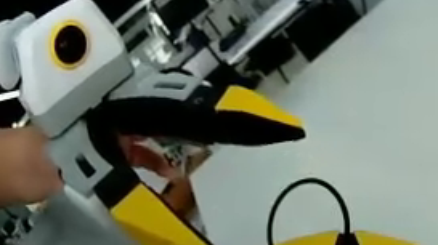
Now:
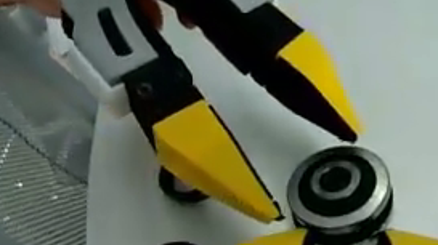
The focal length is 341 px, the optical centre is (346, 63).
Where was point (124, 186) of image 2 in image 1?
out of view
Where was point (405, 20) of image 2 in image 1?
out of view
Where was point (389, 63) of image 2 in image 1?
out of view
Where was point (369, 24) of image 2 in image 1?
out of view
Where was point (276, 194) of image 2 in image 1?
out of view
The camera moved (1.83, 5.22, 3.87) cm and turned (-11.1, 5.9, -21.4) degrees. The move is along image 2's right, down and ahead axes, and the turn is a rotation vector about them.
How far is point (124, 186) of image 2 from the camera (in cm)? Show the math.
Match in image 1: out of view, so can't triangulate
Estimated depth ~ 16.3 cm
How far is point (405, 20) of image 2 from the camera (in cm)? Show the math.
Match in image 1: out of view, so can't triangulate
Estimated depth ~ 27.4 cm
